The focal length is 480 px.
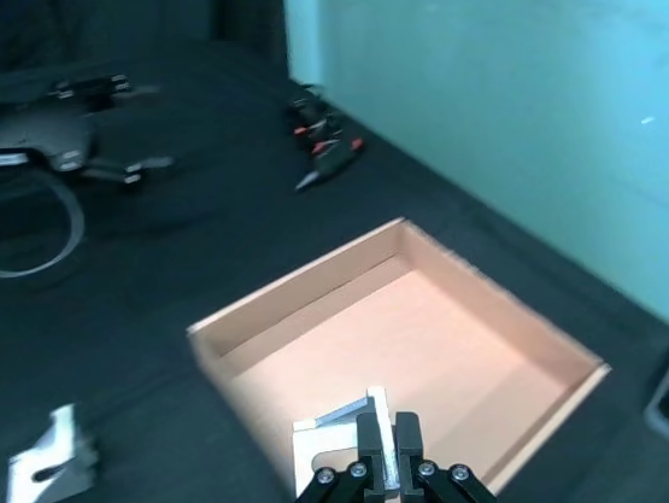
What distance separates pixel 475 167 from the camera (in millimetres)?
854

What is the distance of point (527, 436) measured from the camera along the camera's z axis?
1.026 feet

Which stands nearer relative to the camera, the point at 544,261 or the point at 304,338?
the point at 304,338

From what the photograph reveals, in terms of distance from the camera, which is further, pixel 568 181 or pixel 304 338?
pixel 568 181

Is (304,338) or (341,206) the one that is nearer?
(304,338)

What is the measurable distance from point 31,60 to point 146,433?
72.0 cm

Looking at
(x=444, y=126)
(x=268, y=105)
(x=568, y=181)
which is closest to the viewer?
(x=268, y=105)

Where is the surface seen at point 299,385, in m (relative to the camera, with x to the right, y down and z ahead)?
(-0.025, 0.095, 0.334)

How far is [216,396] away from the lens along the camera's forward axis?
1.073 ft

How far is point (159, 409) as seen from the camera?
1.043 ft

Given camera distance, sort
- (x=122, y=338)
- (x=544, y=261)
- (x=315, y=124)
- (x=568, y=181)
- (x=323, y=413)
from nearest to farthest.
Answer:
(x=323, y=413), (x=122, y=338), (x=544, y=261), (x=315, y=124), (x=568, y=181)

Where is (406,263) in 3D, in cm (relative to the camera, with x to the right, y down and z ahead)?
(6.6, 1.1, 43.1)

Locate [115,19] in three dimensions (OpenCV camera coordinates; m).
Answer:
(-0.359, -0.379, 0.794)

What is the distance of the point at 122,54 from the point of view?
0.75 metres

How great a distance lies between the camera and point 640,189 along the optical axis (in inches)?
24.77

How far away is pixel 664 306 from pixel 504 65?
16.97 inches

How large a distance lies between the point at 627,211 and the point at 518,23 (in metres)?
0.31

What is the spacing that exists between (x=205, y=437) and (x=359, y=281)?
17.7cm

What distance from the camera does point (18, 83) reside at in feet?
2.20

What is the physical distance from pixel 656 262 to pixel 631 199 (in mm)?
96

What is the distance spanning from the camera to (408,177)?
1.764ft

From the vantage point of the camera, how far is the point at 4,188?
484 millimetres

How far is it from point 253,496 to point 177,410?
0.08 metres
